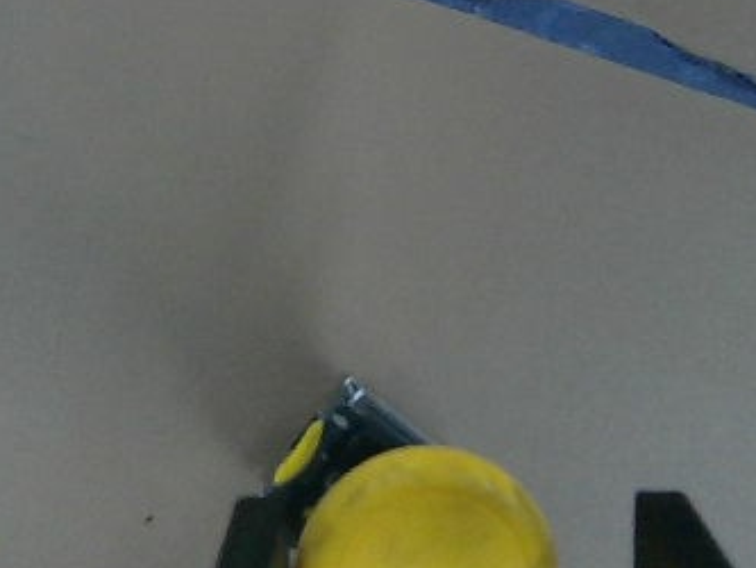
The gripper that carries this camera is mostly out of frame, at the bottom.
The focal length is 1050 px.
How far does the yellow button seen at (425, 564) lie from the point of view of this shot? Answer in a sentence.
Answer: The distance between the lens and the yellow button seen at (425, 564) is 14.7 centimeters.
